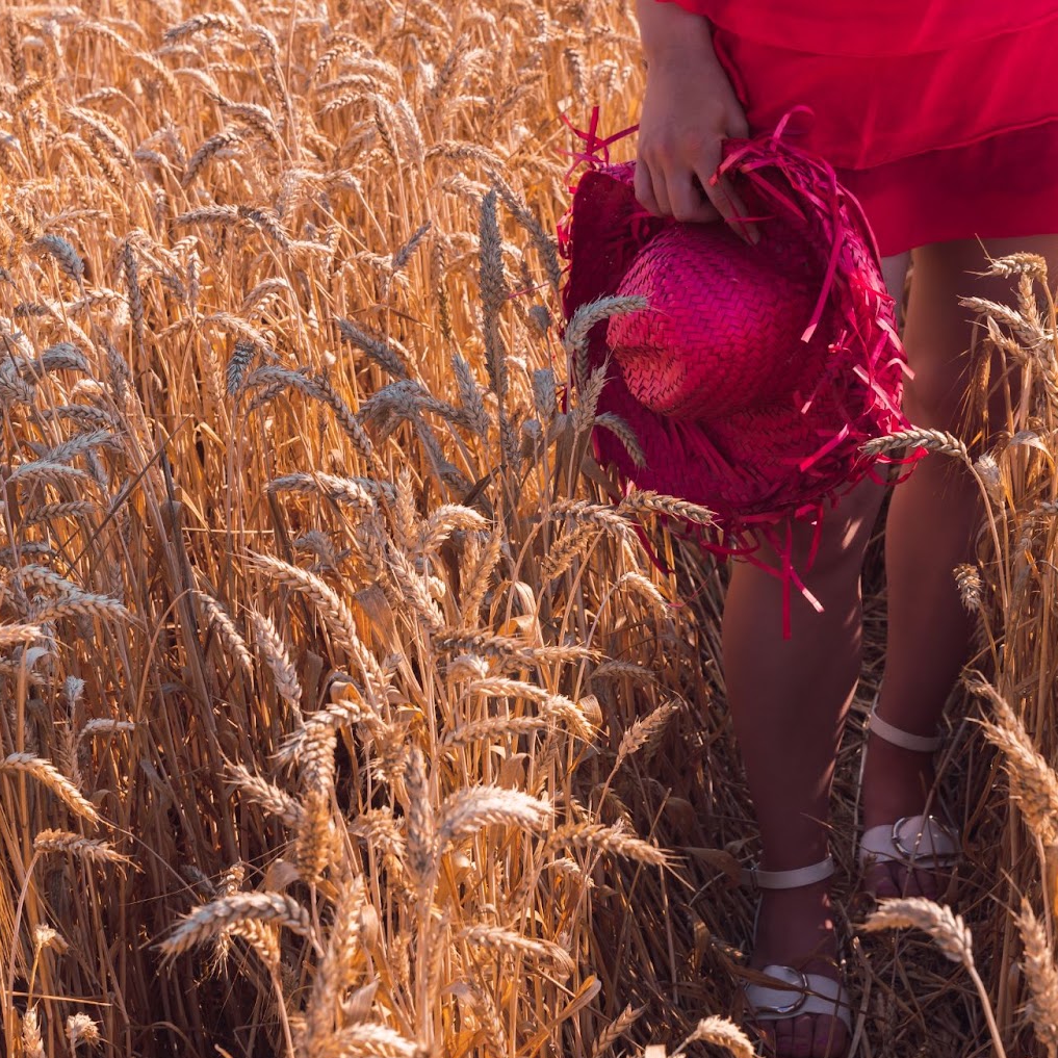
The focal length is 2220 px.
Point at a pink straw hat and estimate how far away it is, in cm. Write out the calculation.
Pixel: (738, 339)
Opposite edges: (591, 124), (794, 579)
Apparent size = √((794 - 591)² + (579 - 124)²) = 498 px
True size ≈ 37.6 cm
Distance = focal length × true size / apparent size = 2220 × 37.6 / 498 = 167.6 cm
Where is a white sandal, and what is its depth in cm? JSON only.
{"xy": [799, 980], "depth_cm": 187.2}
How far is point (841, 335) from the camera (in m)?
1.612
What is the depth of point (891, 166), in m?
1.725
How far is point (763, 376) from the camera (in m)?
1.666
